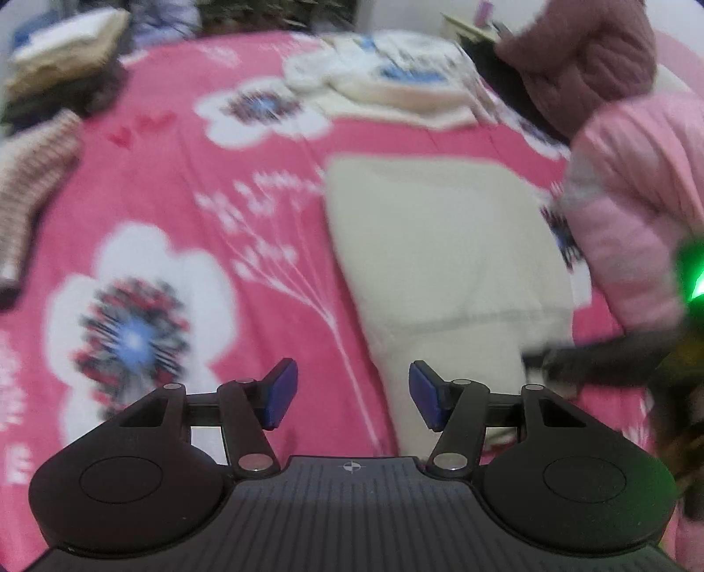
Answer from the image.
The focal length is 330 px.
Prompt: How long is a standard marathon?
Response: About 42.2 kilometers

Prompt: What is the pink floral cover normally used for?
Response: It is used to cover a bed.

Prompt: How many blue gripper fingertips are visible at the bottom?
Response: Two

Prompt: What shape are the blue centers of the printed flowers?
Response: Roughly round

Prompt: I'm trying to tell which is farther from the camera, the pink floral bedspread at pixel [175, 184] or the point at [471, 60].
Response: the point at [471, 60]

